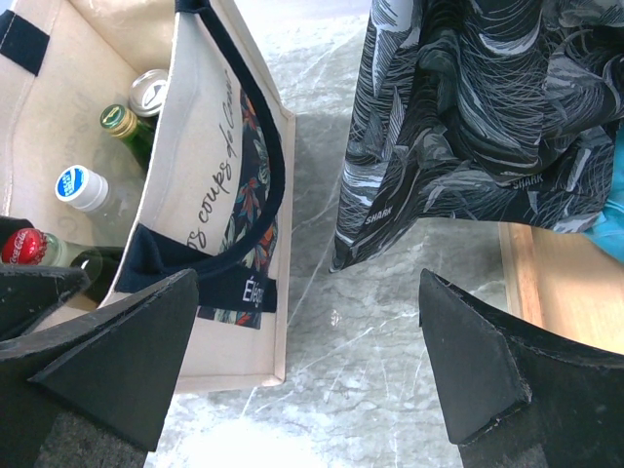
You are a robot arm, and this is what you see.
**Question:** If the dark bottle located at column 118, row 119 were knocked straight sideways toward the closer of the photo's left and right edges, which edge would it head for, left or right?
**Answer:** Left

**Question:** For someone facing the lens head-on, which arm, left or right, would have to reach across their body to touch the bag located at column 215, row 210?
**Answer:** Left

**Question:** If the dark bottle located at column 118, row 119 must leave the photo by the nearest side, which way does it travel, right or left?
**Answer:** Left

